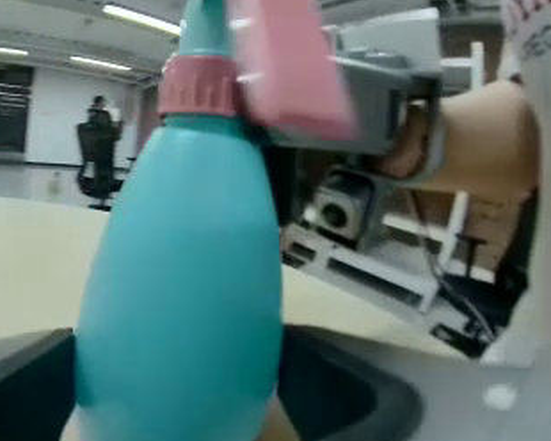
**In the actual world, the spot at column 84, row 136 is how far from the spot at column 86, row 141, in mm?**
56 millimeters

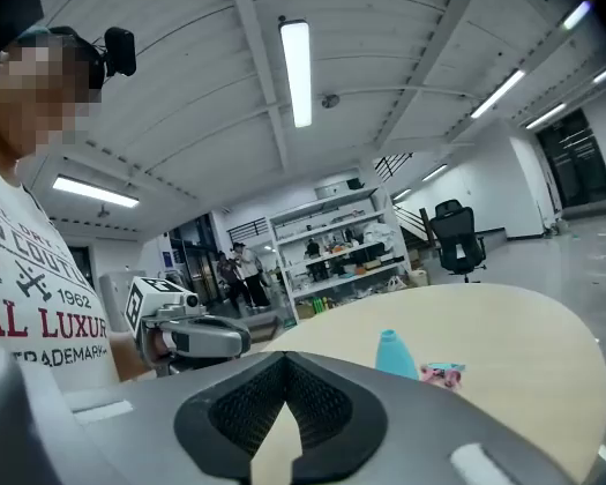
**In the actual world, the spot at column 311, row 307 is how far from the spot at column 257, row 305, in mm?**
1603 millimeters

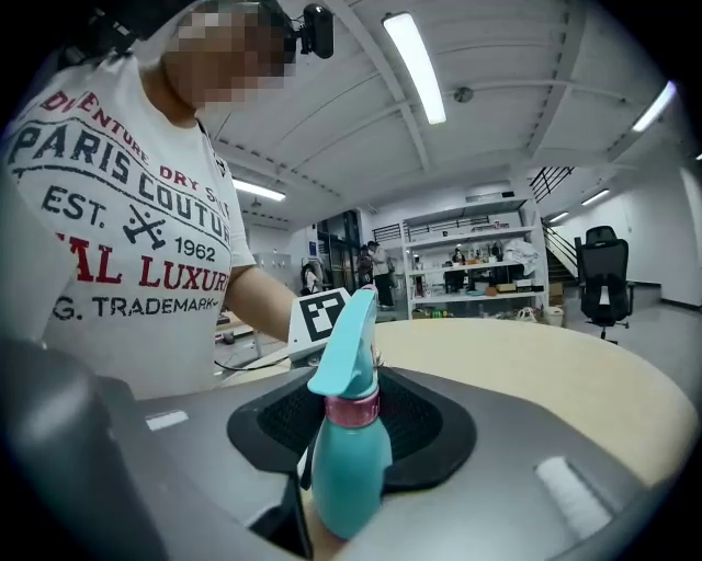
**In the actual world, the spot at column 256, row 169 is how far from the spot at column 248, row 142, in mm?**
370 millimeters

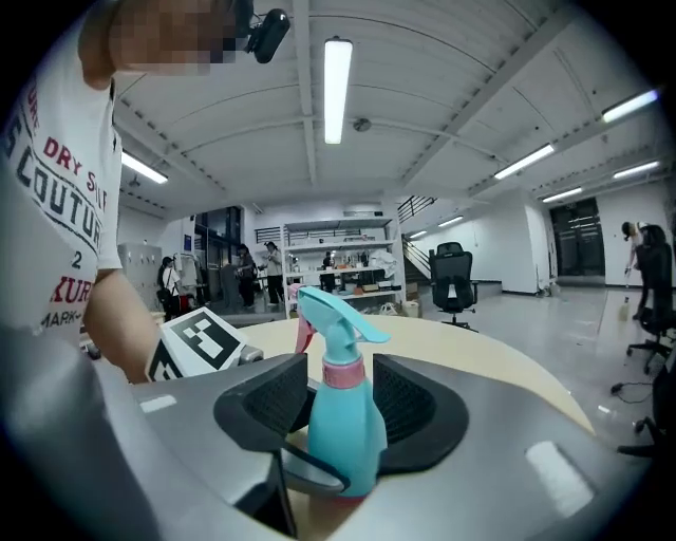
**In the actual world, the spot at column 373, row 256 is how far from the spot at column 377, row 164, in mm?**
1680 millimeters

